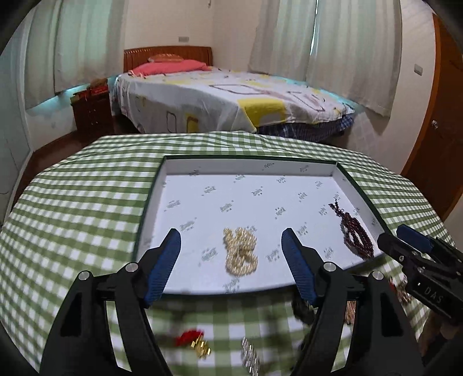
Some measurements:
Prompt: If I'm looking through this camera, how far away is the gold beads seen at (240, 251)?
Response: 186 millimetres.

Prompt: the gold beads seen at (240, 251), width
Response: 30 millimetres.

